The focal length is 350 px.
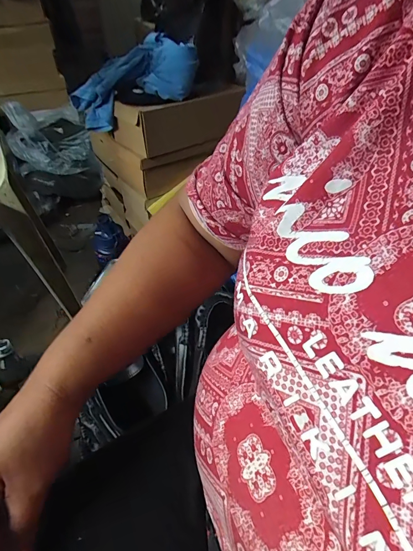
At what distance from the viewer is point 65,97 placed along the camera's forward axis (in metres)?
1.89

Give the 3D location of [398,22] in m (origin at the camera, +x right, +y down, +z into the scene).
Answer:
(0.087, -0.114, 0.157)

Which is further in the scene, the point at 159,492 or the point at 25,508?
the point at 159,492

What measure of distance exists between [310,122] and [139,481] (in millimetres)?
292

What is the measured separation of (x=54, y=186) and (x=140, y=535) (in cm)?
137.9

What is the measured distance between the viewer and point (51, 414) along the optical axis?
24.8 centimetres

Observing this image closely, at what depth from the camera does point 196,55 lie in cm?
77.4

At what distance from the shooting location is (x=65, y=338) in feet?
0.91

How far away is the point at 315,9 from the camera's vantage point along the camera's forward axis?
0.607ft

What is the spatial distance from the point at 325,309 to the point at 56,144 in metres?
1.46

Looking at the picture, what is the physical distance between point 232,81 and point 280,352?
96.7 cm

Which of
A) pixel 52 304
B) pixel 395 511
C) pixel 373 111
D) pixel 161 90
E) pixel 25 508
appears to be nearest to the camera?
pixel 395 511

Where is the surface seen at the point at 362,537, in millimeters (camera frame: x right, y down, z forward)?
(53, 89, 117)

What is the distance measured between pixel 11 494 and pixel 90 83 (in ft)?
2.89

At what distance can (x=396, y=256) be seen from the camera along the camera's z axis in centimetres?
13.2

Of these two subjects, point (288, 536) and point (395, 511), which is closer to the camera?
point (395, 511)

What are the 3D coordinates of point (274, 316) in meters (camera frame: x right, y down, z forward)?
(0.031, 0.019, 0.159)

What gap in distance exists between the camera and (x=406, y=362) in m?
0.12

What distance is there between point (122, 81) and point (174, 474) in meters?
0.85

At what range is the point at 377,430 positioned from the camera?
125 mm

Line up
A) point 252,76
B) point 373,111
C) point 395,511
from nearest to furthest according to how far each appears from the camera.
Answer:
point 395,511, point 373,111, point 252,76

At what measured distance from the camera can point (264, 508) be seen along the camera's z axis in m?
0.17
